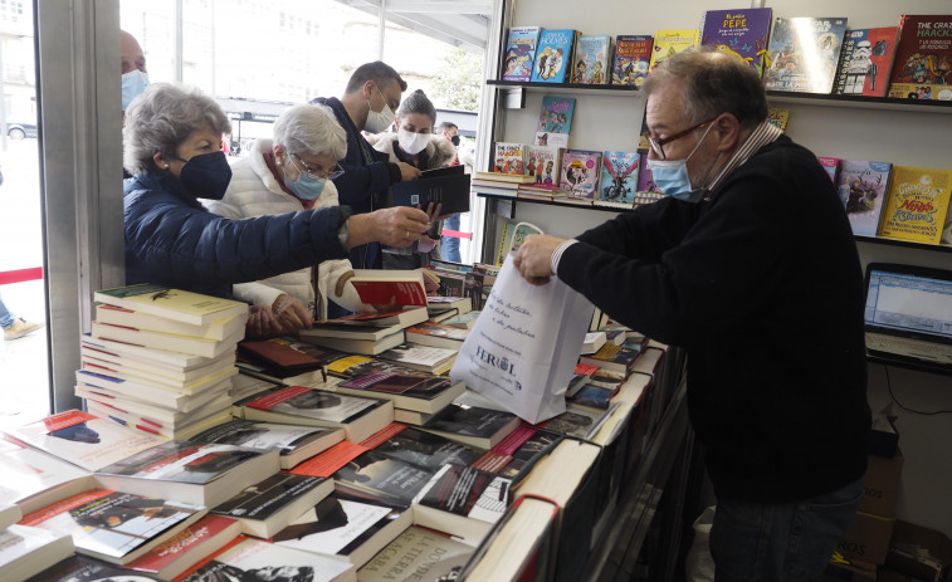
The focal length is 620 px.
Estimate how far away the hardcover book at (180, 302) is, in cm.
124.6
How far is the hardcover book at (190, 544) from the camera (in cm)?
83.5
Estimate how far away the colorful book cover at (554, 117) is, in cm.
353.9
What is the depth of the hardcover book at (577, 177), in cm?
346.9
